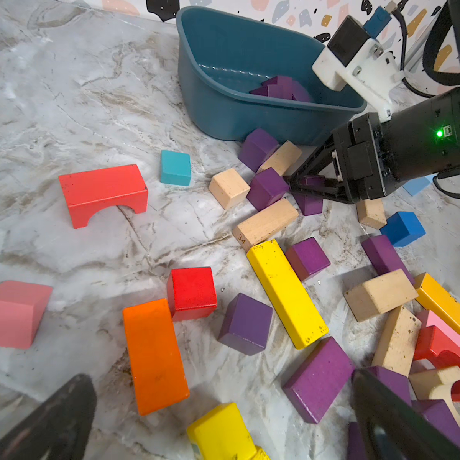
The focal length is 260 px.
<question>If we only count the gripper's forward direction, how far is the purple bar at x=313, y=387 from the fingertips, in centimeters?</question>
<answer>Roughly 6.0 cm ahead of the tips.</answer>
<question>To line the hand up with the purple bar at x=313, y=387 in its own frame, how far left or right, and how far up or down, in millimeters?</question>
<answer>In the tool frame, pointing the fingers straight at the purple bar at x=313, y=387 calls for a shift of 65 mm to the right and 91 mm down.</answer>
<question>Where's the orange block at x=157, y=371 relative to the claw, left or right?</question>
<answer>From what I can see, left.</answer>
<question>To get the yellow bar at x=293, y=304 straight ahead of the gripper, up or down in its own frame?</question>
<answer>In the end effector's frame, the vertical direction toward the yellow bar at x=293, y=304 is down.</answer>
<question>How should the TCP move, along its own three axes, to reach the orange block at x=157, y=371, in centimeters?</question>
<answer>Measured from the fingertips in the gripper's own frame, the orange block at x=157, y=371 lies 4.0 cm to the left, 4.7 cm down and 4.0 cm forward.</answer>
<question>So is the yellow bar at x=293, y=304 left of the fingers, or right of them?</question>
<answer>Right, judging by the image.</answer>
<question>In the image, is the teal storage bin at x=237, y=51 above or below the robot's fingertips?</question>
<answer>In the image, the teal storage bin at x=237, y=51 is above the robot's fingertips.</answer>
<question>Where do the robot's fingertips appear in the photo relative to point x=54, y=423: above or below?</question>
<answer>In the photo, the robot's fingertips are above point x=54, y=423.</answer>
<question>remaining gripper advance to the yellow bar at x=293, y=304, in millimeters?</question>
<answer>The yellow bar at x=293, y=304: 106 mm.</answer>
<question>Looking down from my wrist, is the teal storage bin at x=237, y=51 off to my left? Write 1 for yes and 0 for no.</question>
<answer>0</answer>
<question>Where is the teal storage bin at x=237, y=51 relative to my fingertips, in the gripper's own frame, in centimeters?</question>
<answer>Move the gripper 1.7 cm to the right, 13.8 cm up and 35.7 cm forward.</answer>
